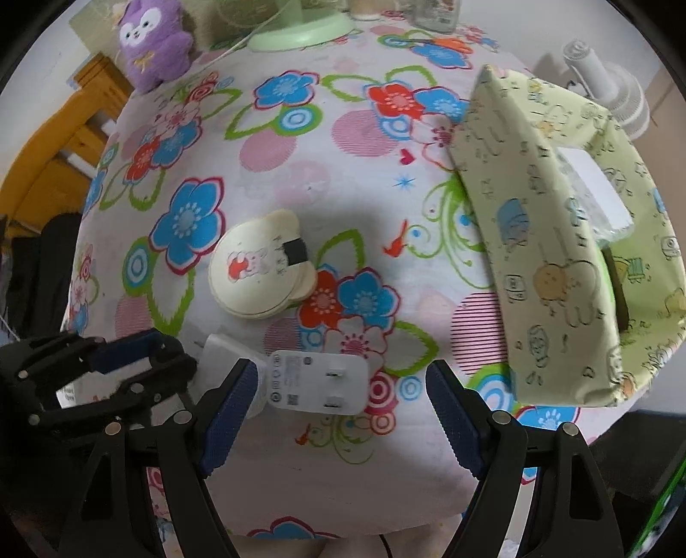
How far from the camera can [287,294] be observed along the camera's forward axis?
16.7 centimetres

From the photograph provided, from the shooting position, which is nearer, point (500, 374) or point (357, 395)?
point (357, 395)

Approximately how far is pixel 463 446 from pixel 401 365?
0.091 meters

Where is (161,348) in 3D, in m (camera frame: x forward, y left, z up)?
(0.138, 0.115, -0.035)

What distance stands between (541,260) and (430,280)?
0.079 m

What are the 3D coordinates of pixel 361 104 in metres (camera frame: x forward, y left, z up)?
(0.208, -0.020, 0.183)

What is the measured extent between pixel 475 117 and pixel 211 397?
209mm

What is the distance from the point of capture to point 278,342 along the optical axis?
0.170 metres

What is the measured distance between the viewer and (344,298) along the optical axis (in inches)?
6.82

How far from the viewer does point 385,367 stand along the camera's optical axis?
16.2cm

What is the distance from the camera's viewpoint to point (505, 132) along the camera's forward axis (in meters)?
0.104

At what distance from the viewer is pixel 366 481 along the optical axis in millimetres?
147

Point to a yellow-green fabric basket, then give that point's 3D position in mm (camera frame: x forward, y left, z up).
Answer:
(557, 240), at (89, -99, 24)

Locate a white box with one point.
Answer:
(596, 189)

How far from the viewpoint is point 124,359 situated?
12.0 cm

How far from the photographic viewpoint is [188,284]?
0.184 meters

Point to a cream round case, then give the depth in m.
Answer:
(257, 274), 0.172 m

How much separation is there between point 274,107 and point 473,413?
0.294m

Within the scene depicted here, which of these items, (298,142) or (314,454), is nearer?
(314,454)

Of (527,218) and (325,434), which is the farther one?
(325,434)

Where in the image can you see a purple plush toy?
[150, 38]
